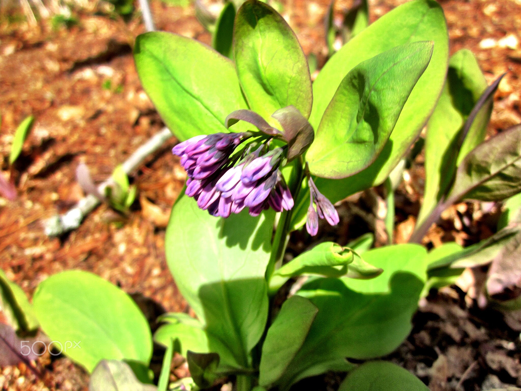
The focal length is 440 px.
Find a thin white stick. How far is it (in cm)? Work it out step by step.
Location: (92, 200)
Edge pixels: (48, 236), (169, 130)
Size in the image = sqrt((169 - 48)^2 + (236 - 130)^2) = 161 px
True size ≈ 12.6 cm
Depth = focal length * true size / size in the image = 440 * 12.6 / 161 = 34.4 cm
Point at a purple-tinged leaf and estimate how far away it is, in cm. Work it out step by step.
Location: (477, 120)
Edge pixels: (458, 163), (504, 73)
Size in the image = sqrt((504 - 458)^2 + (163 - 73)^2) = 101 px
True size ≈ 5.0 cm
Depth = focal length * true size / size in the image = 440 * 5.0 / 101 = 21.8 cm
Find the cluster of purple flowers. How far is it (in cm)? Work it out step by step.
Location: (232, 178)
Edge pixels: (172, 151), (293, 199)
Size in the image = sqrt((293 - 172)^2 + (199 - 151)^2) = 130 px
True size ≈ 5.1 cm
Depth = focal length * true size / size in the image = 440 * 5.1 / 130 = 17.3 cm
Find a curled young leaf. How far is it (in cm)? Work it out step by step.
Location: (450, 127)
Edge pixels: (418, 225), (471, 52)
Size in the image = sqrt((471 - 418)^2 + (225 - 52)^2) = 181 px
True size ≈ 9.8 cm
Depth = focal length * true size / size in the image = 440 * 9.8 / 181 = 23.8 cm
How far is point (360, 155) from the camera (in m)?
0.173
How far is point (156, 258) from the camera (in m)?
0.318
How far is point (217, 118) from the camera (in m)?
0.207
